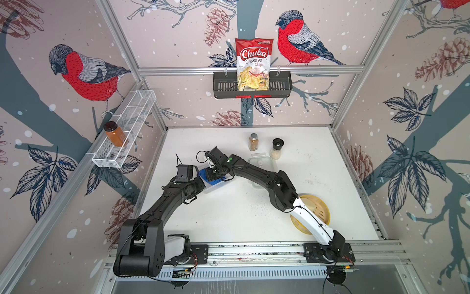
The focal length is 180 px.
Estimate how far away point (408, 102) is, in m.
0.72
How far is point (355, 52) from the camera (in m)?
0.91
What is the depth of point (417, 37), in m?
0.68
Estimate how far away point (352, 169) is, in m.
1.07
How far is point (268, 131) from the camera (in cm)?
125.1
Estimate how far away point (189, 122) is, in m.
1.25
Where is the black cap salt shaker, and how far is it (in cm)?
(277, 143), 98.8 cm
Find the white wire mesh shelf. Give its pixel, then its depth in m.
(130, 116), 0.853 m
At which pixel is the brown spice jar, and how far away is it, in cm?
(253, 141), 104.0 cm
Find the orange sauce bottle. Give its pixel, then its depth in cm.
(114, 134), 67.3 cm
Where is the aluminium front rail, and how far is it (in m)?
(396, 250), 0.765 m
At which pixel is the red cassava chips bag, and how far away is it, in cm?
(253, 55), 86.5 cm
